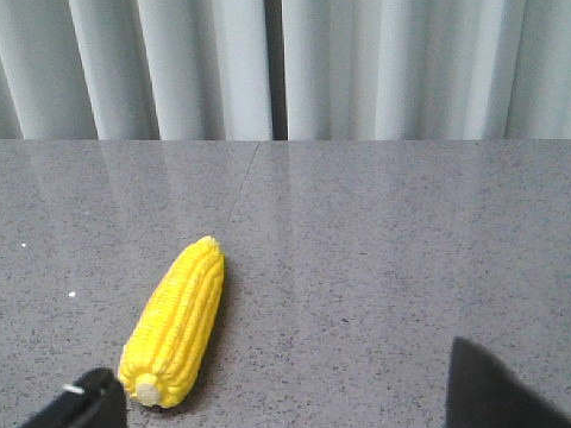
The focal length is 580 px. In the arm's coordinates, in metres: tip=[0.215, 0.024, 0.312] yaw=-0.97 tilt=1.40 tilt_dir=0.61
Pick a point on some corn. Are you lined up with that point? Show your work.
Corn: at (164, 351)
Where the gripper would land if lowered vertically: below the image
Gap right in the image ~ -0.087 m
Gap up in the image ~ 0.195 m
Image right, in the arm's axes = (cos(yaw), sin(yaw)) = (cos(-0.97), sin(-0.97)) = (0.565, -0.825)
Image up, in the arm's axes = (-sin(yaw), cos(yaw)) = (0.825, 0.565)
Move = gap right * image right + gap up * image up = -0.087 * (0.565, -0.825) + 0.195 * (0.825, 0.565) = (0.112, 0.182) m
New position = tip + move = (0.215, 0.024) + (0.112, 0.182) = (0.327, 0.206) m
Length of the move = sqrt(0.112**2 + 0.182**2) = 0.214 m
Lined up (within 0.02 m)? 0.214 >= 0.02, so no
